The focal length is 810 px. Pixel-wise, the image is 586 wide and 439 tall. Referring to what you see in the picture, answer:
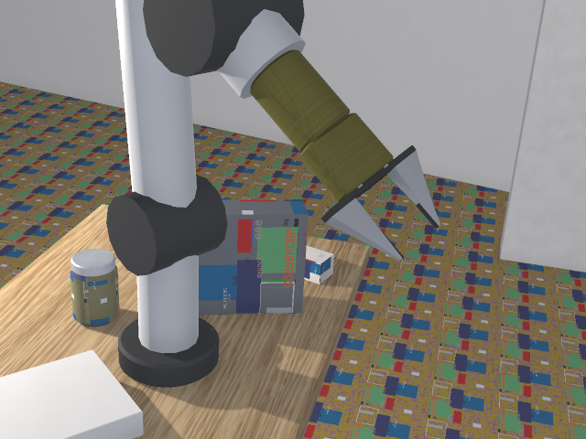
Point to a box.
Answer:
(29,406)

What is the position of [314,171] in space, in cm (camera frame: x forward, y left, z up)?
(71.0, -1.9, 4.2)

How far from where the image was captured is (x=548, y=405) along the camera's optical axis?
2539 millimetres

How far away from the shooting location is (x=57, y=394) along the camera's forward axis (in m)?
0.93

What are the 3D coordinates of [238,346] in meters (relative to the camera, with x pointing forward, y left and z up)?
(1.101, 0.074, -0.173)

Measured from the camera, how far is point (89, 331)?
111.3 centimetres

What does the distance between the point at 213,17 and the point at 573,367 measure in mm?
2399

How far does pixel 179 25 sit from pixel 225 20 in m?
0.05

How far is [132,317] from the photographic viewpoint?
1.15m

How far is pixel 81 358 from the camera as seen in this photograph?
1.00 meters

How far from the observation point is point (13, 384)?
0.94 meters

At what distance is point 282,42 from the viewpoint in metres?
0.70

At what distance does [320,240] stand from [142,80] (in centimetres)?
60.2

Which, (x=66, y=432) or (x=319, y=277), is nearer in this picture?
(x=66, y=432)

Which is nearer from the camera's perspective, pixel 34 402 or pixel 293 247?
pixel 34 402

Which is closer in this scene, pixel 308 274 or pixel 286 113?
pixel 286 113

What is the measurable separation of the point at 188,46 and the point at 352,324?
2295 millimetres

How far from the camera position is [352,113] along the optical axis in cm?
72.1

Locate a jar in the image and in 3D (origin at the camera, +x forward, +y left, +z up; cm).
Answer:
(94, 287), at (109.3, 27.0, -9.3)
